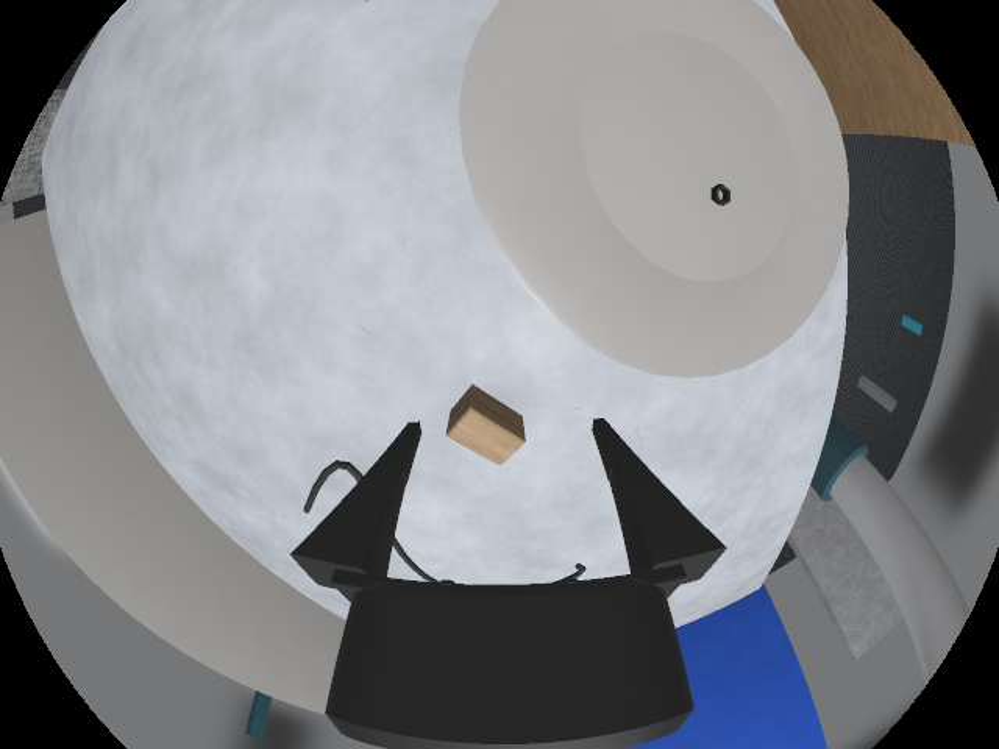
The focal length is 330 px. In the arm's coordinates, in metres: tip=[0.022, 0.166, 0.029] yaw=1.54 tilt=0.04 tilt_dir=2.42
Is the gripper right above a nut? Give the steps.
Nut: at (725, 194)
Going straight down, the gripper lands at: (505, 410)
Offset right in the image ≈ 0.113 m
Offset up in the image ≈ 0.126 m
Image right, in the arm's axes = (cos(yaw), sin(yaw)) = (cos(1.54), sin(1.54)) = (0.031, 1.000)
Image up, in the arm's axes = (-sin(yaw), cos(yaw)) = (-1.000, 0.031)
Move = offset right * image right + offset up * image up = 0.113 * (0.031, 1.000) + 0.126 * (-1.000, 0.031) = (-0.122, 0.117) m
New position = tip + move = (0.022, 0.166) + (-0.122, 0.117) = (-0.100, 0.283) m
Length of the move = sqrt((-0.122)^2 + 0.117^2) = 0.169 m
Lined up (within 0.02 m)? 0.169 >= 0.02, so no
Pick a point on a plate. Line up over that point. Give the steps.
Plate: at (640, 167)
Going straight down, the gripper lands at: (505, 410)
Offset right in the image ≈ 0.064 m
Offset up in the image ≈ 0.130 m
Image right, in the arm's axes = (cos(yaw), sin(yaw)) = (cos(1.54), sin(1.54)) = (0.031, 1.000)
Image up, in the arm's axes = (-sin(yaw), cos(yaw)) = (-1.000, 0.031)
Move = offset right * image right + offset up * image up = 0.064 * (0.031, 1.000) + 0.130 * (-1.000, 0.031) = (-0.128, 0.068) m
New position = tip + move = (0.022, 0.166) + (-0.128, 0.068) = (-0.106, 0.234) m
Length of the move = sqrt((-0.128)^2 + 0.068^2) = 0.145 m
Lined up already (within 0.02 m)? 0.145 >= 0.02, so no
